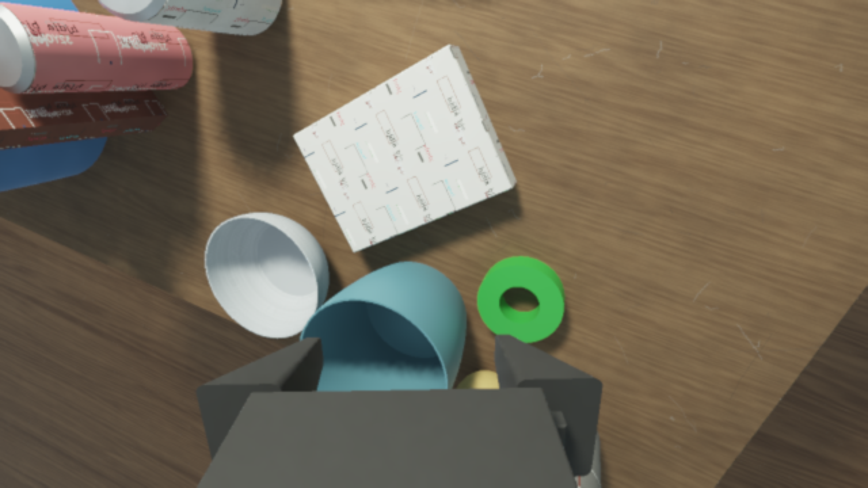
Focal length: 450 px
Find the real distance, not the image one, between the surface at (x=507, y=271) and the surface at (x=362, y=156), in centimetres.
around 14 centimetres
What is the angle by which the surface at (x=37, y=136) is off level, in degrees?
around 90 deg
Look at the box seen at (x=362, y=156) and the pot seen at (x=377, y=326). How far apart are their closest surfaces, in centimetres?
around 2 centimetres
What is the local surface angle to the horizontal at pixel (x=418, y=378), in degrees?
around 81 deg
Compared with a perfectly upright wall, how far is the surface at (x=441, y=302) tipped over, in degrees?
around 6 deg
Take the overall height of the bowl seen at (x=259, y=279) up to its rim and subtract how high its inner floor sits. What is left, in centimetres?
around 5 centimetres
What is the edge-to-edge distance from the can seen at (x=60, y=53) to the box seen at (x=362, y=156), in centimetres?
around 12 centimetres
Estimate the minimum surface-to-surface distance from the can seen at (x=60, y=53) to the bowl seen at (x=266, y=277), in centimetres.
around 12 centimetres
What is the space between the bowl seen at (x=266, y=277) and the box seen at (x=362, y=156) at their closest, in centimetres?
around 3 centimetres
